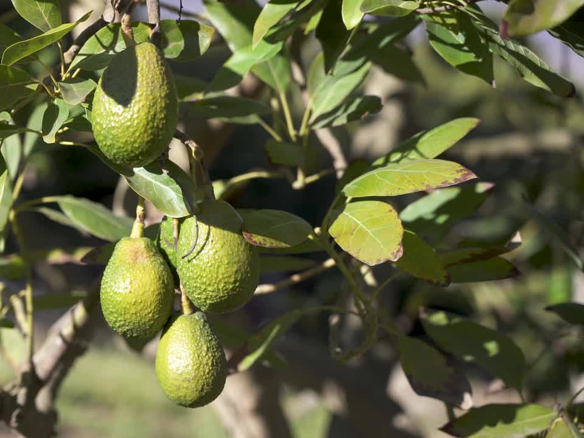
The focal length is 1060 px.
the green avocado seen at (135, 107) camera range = 80.3 centimeters.
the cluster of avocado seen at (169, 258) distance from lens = 91.9 centimeters.
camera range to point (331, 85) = 114.3 centimeters.
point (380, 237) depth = 87.2 centimeters.
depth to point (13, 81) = 86.1 centimeters.
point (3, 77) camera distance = 85.4 centimeters.
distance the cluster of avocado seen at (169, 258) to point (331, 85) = 33.2 centimeters.
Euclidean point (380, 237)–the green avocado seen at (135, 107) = 23.2 centimeters.
